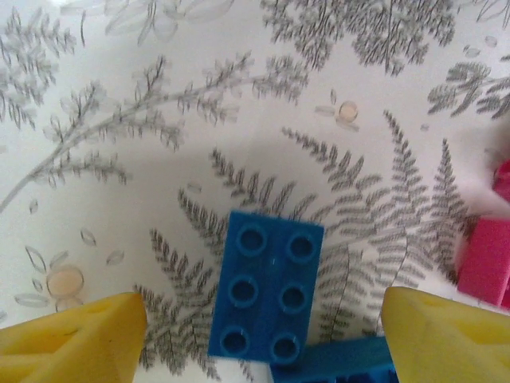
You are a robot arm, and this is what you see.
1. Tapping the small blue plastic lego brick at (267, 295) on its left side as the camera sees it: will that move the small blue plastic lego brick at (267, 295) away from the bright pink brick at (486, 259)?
no
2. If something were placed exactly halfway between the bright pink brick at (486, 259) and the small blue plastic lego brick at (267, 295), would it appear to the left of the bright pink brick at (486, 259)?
yes
